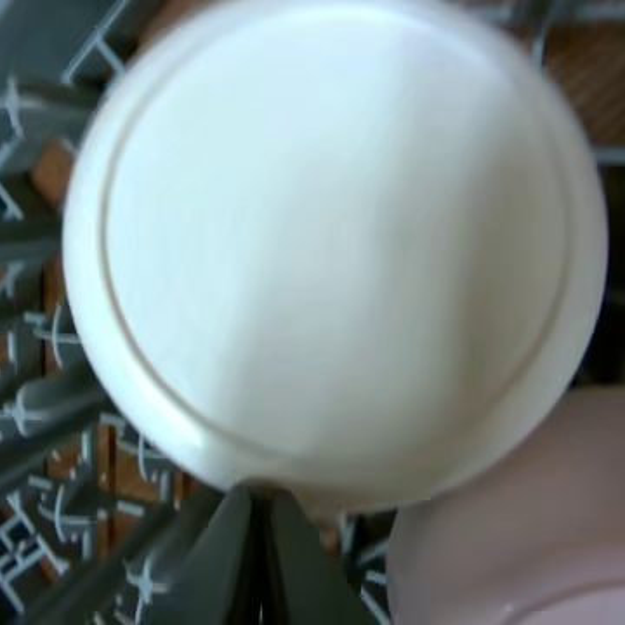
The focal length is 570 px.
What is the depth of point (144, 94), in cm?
10.5
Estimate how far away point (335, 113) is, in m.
0.10
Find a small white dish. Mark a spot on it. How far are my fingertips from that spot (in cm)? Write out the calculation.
Where the fingertips would meet: pixel (257, 516), depth ≈ 9.5 cm
Small white dish: pixel (335, 228), depth ≈ 10.2 cm
Ahead = object depth - fingertip depth = 10.2 - 9.5 = 0.7 cm
Right of the fingertips ≈ 1.4 cm
Down from the fingertips ≈ -5.0 cm
Total distance = sqrt(ahead^2 + right^2 + down^2) = sqrt(0.7^2 + 1.4^2 + (-5.0)^2) = 5.2 cm
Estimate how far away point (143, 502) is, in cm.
23.8
